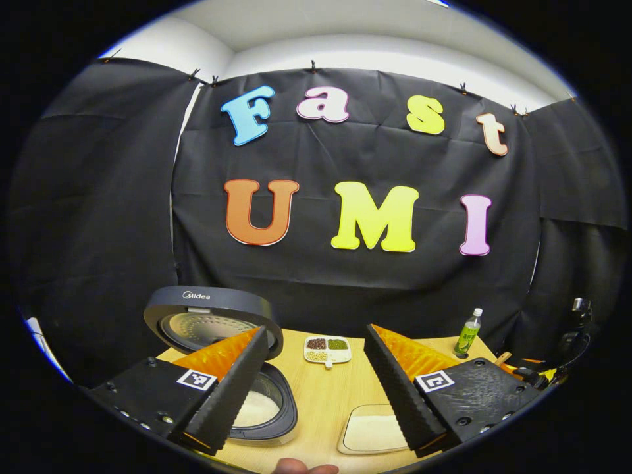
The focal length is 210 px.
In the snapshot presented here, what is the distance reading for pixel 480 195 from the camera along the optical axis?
0.635 meters

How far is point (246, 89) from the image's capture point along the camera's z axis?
723 millimetres

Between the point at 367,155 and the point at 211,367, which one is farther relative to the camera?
the point at 367,155

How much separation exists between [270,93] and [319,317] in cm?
112.9

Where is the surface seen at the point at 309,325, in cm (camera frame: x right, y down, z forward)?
(-2.9, 41.8, 80.5)

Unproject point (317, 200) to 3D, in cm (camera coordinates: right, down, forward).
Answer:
(0.6, -15.8, 78.8)

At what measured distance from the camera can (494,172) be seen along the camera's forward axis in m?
0.596

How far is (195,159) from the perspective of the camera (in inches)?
30.24

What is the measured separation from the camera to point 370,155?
2.450 ft

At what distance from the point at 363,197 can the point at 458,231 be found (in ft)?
1.331

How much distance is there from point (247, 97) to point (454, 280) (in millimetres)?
1267

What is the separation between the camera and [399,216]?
0.749 meters

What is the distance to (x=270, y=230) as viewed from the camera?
0.812 m

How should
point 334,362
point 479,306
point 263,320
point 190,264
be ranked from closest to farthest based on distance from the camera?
1. point 263,320
2. point 334,362
3. point 479,306
4. point 190,264

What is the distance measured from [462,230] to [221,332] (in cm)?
84.3

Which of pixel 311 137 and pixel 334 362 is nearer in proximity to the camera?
pixel 334 362

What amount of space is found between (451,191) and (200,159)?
3.491ft

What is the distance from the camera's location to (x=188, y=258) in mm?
831

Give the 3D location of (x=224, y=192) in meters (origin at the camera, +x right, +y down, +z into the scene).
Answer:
(-0.385, -0.211, 0.804)

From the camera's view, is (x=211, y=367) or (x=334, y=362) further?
(x=334, y=362)

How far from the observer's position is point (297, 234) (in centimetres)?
80.3

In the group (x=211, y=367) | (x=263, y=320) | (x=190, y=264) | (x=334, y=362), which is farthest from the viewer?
(x=190, y=264)

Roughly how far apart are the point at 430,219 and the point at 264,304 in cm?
70.8
